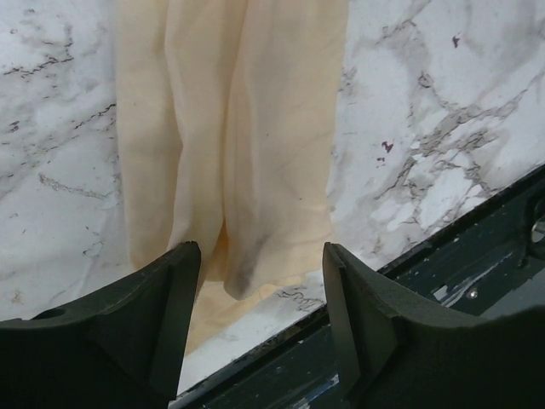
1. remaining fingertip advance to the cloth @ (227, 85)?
Approx. 2.2 inches.
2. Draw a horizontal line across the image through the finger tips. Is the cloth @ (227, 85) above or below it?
Above.
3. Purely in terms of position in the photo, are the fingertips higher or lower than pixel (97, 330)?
Higher.
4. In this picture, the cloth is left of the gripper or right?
Left.
